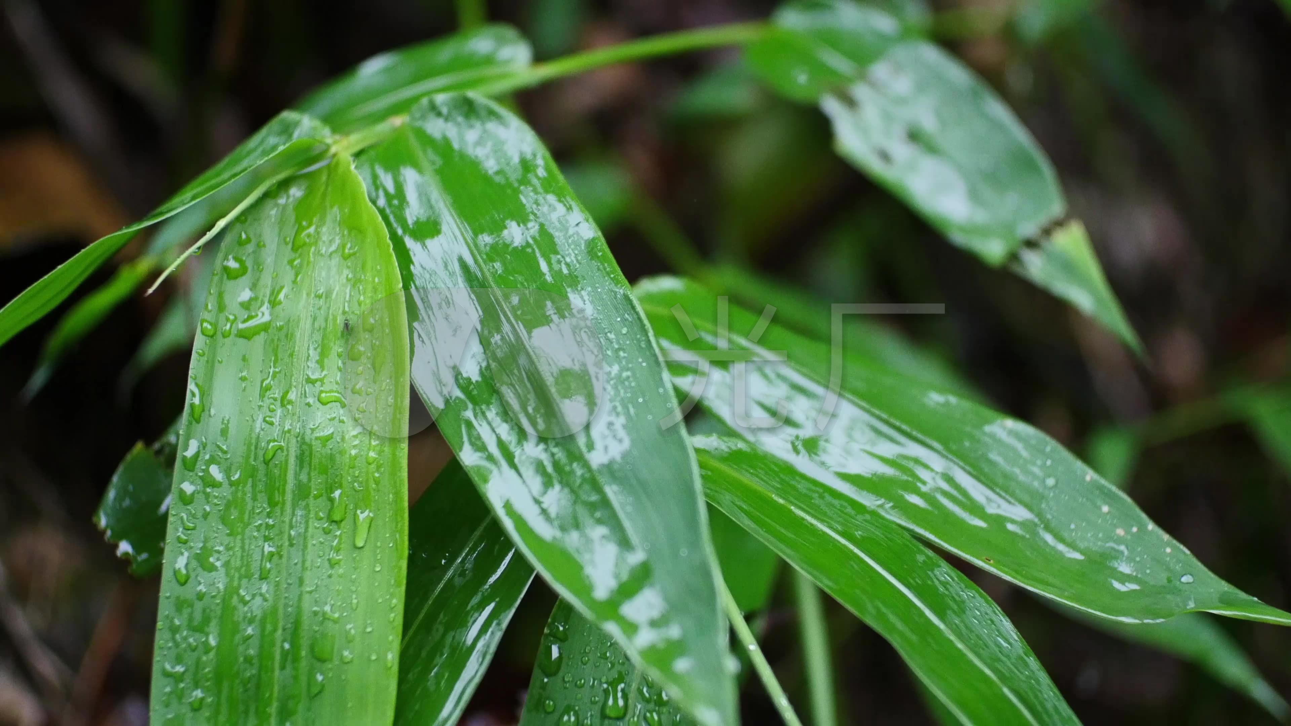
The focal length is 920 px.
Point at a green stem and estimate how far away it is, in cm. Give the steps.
Pixel: (581, 66)
Endpoints: (333, 148), (767, 24)
Apparent size = √((767 - 333)² + (148 - 24)²) = 451 px
Actual size ≈ 8.5 cm
Distance from the camera = focal length · actual size / apparent size = 920 · 8.5 / 451 = 17.3 cm
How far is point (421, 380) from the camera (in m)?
0.11
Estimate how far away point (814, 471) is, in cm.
12.7
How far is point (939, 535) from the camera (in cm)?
12.0
